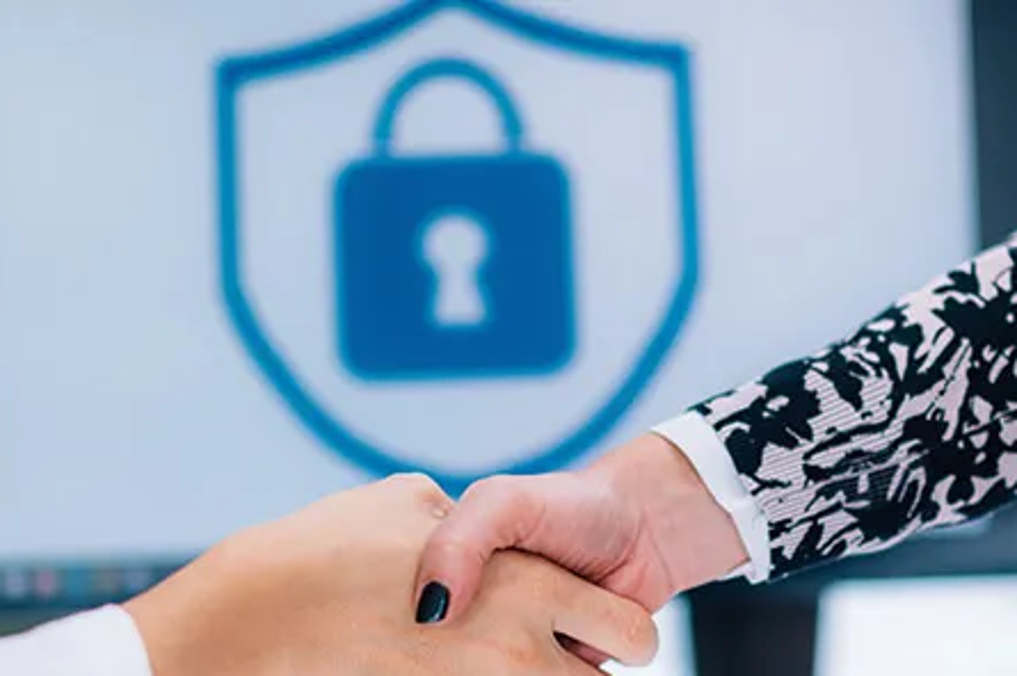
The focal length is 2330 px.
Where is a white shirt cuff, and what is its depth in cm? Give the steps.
Position in the image: (723, 487)
Opposite edges: (682, 414), (769, 572)
Size in the image = √((769 - 682)² + (572 - 414)²) = 180 px
Real size ≈ 6.7 cm
Distance from the camera = focal length × real size / size in the image = 2330 × 6.7 / 180 = 86.7 cm
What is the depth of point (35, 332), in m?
0.978
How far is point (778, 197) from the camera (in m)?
0.976
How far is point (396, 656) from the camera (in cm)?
85.1
